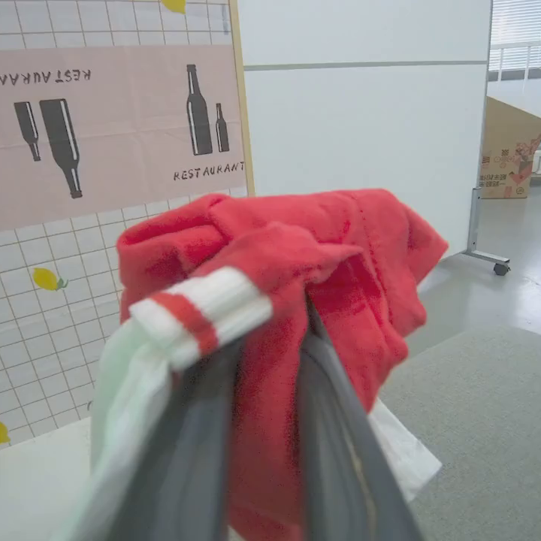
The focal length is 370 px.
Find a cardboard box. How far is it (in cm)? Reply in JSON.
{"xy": [514, 132], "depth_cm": 215.8}
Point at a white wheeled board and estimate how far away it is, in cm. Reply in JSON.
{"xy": [367, 68], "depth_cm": 103.4}
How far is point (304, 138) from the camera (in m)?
1.085
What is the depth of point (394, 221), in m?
0.111
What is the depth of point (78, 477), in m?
0.685
